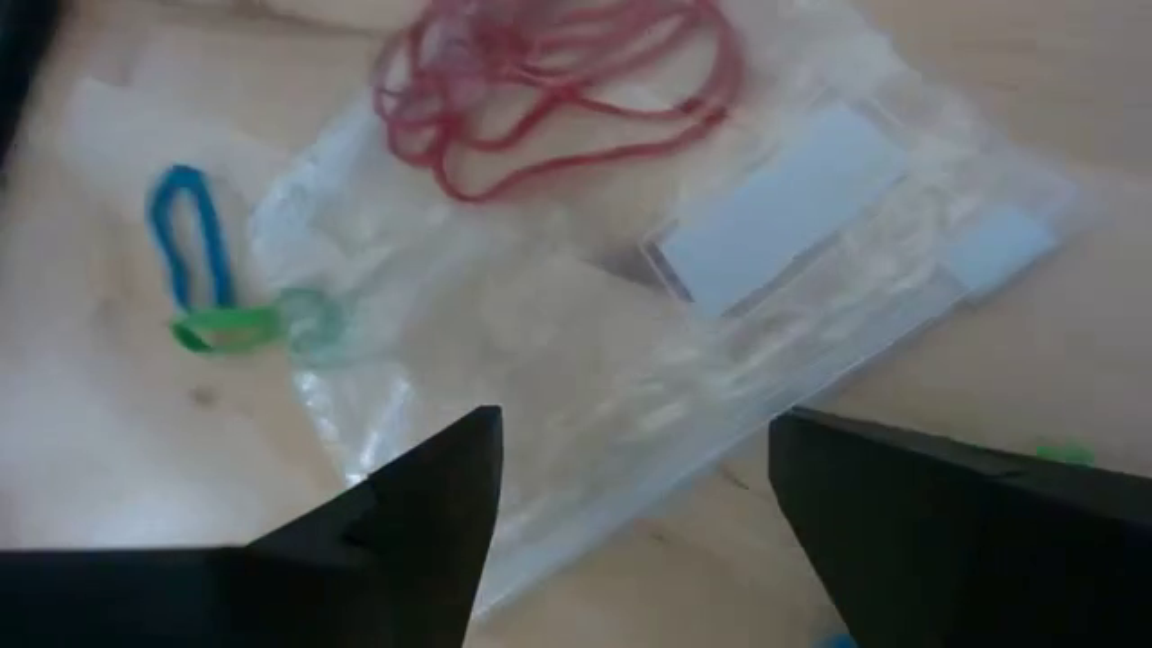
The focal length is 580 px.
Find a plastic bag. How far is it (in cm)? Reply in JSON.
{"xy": [582, 305], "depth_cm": 13.6}
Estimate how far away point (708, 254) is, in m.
0.123
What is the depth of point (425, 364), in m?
0.156
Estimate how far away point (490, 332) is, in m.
0.148
